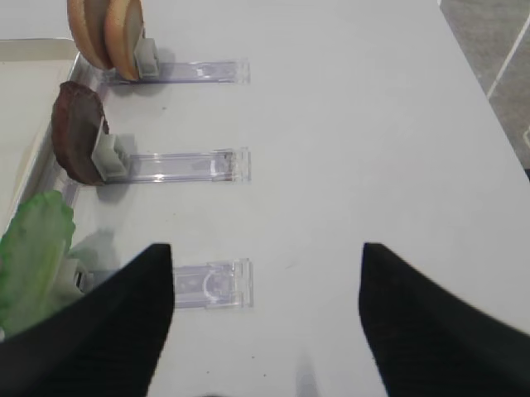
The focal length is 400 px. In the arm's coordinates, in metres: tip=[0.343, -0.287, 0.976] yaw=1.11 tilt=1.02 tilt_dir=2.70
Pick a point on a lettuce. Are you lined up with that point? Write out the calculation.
Lettuce: at (33, 257)
Where the gripper would land if lowered vertically: (271, 392)
Offset right in the picture ~ -0.151 m
Offset up in the picture ~ 0.065 m
Picture right, in the arm's axes = (cos(yaw), sin(yaw)) = (cos(1.11), sin(1.11)) = (0.445, 0.896)
Picture up, in the arm's axes = (-sin(yaw), cos(yaw)) = (-0.896, 0.445)
Move = offset right * picture right + offset up * picture up = -0.151 * (0.445, 0.896) + 0.065 * (-0.896, 0.445) = (-0.125, -0.106) m
Goal = tip + move = (0.343, -0.287) + (-0.125, -0.106) = (0.218, -0.393) m
Distance to move = sqrt((-0.125)**2 + (-0.106)**2) = 0.164 m
Lined up (within 0.02 m)? 0.164 >= 0.02, so no
